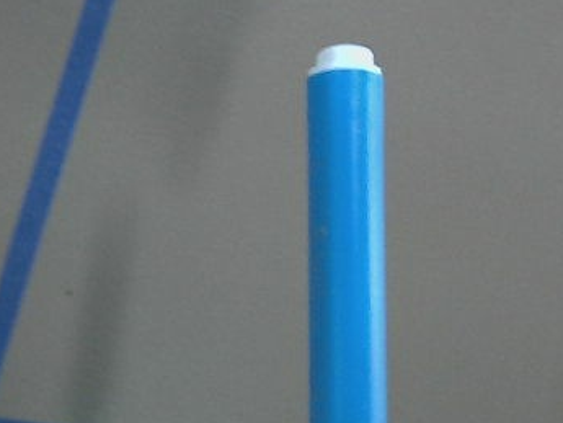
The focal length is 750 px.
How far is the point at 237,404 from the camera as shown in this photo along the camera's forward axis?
31.6 centimetres

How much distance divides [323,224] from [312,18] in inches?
7.02

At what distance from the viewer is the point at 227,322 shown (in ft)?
1.01

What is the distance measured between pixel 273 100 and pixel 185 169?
4.4 centimetres

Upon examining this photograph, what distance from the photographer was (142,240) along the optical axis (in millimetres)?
294

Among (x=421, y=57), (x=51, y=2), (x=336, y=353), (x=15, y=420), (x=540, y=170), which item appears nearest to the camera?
(x=336, y=353)

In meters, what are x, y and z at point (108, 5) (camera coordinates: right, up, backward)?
(-0.064, 0.076, -0.275)

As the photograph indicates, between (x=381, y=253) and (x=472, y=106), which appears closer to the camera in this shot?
(x=381, y=253)

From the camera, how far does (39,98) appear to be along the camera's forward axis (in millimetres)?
274

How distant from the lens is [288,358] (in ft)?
1.05

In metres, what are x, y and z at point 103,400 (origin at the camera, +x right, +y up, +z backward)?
(-0.069, -0.074, -0.299)

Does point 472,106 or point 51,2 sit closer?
point 51,2

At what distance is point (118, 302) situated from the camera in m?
0.29

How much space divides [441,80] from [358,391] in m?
0.21

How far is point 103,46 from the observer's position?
277 millimetres

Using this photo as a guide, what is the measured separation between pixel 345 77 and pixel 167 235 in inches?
6.78

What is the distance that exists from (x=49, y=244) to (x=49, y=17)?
0.275 feet

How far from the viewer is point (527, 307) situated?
349 millimetres

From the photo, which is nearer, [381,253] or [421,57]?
[381,253]

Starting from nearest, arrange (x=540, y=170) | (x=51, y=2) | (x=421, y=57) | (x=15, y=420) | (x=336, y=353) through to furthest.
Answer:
(x=336, y=353) < (x=51, y=2) < (x=15, y=420) < (x=421, y=57) < (x=540, y=170)

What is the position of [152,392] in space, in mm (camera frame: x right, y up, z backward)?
(-51, -72, -305)

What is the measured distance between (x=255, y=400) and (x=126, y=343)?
60 mm

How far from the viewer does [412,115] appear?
31.7cm
